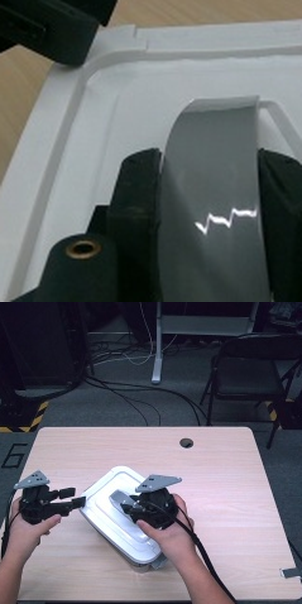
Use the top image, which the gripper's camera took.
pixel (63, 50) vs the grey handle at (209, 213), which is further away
Pixel (63, 50).
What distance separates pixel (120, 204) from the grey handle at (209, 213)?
Approximately 0.02 m.
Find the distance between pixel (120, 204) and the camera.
Approximately 0.08 m.
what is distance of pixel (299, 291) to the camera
Approximately 0.07 m.
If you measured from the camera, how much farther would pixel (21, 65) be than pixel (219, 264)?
Approximately 0.35 m.
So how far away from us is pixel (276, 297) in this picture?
Approximately 0.08 m.
